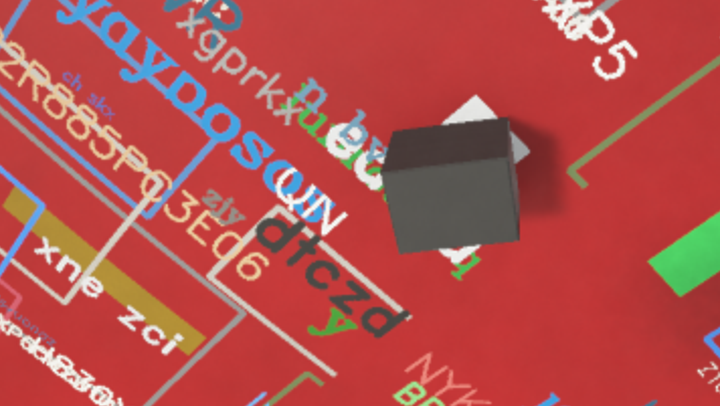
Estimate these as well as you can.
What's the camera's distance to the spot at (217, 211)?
Approx. 247 mm.
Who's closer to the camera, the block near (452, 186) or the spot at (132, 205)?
The block near (452, 186).
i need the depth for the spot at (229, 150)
Approx. 236 mm.
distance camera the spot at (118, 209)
Approx. 252 mm.
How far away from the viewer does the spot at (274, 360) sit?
Approx. 274 mm.
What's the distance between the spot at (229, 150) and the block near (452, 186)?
Approx. 73 mm.
